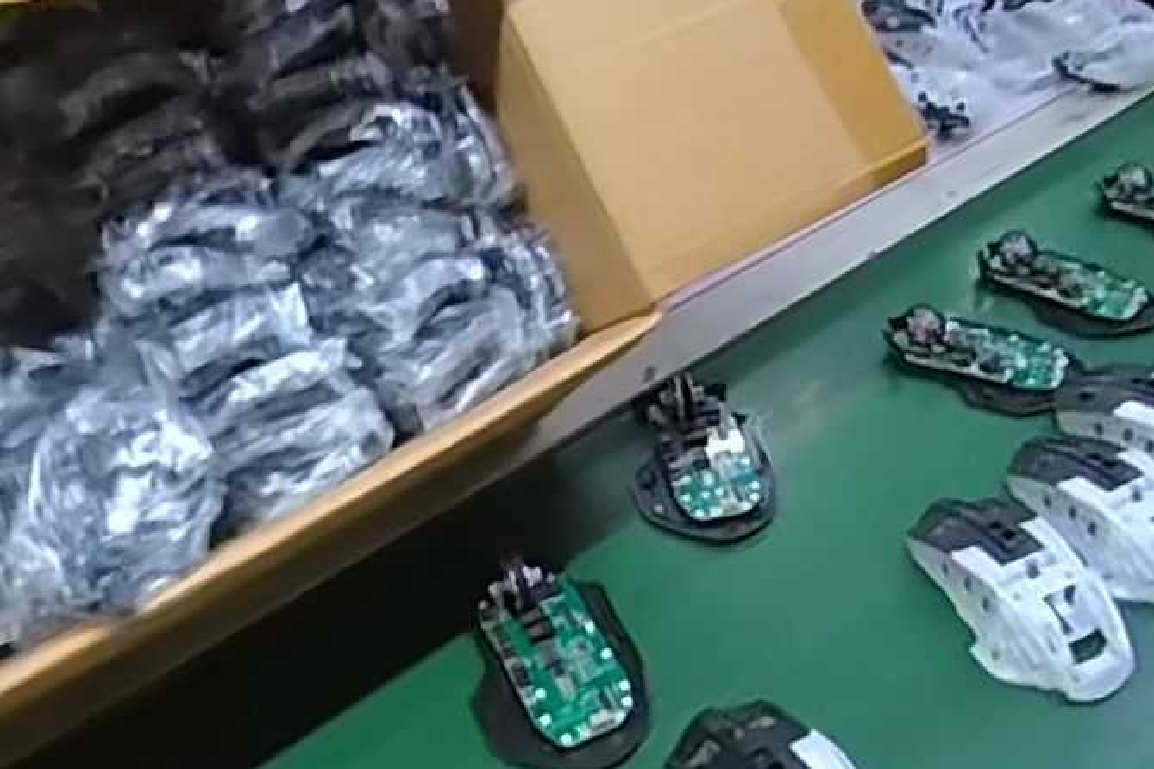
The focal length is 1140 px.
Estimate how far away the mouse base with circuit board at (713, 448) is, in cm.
61.8
